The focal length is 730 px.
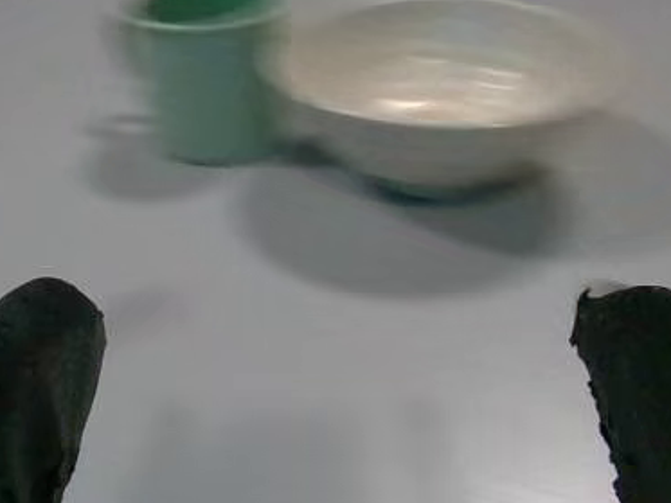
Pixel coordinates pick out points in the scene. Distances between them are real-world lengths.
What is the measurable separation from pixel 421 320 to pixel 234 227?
0.107 metres

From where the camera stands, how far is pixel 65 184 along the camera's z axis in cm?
38.5

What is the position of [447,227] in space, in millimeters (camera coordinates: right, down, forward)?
(51, -11, 342)

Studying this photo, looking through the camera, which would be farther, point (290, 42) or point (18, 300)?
point (290, 42)

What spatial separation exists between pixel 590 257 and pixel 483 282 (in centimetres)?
5.0

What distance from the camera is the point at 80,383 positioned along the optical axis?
0.091 m

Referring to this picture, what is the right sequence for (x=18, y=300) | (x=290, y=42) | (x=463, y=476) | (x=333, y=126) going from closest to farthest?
(x=18, y=300)
(x=463, y=476)
(x=333, y=126)
(x=290, y=42)

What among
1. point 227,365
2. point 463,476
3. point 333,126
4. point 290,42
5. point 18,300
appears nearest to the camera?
point 18,300

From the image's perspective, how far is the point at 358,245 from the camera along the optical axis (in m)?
0.335

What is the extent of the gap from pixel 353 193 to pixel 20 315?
29.0cm

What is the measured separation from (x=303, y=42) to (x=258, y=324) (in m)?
0.164

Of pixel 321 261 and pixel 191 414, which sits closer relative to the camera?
pixel 191 414

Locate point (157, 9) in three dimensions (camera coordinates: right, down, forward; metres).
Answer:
(-0.097, -0.132, 0.395)

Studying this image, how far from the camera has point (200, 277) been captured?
12.62 inches

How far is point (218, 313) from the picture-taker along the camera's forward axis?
0.302 meters

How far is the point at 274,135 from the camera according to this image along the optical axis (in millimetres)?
405

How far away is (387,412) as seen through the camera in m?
0.257

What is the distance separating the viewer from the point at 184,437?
25.0 centimetres

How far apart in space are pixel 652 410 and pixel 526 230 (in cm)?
26.0

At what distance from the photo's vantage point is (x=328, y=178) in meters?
0.379

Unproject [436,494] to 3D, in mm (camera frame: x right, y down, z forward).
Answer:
(31, 76, 231)

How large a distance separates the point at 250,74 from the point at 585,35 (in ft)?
0.542

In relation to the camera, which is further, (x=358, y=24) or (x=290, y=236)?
(x=358, y=24)
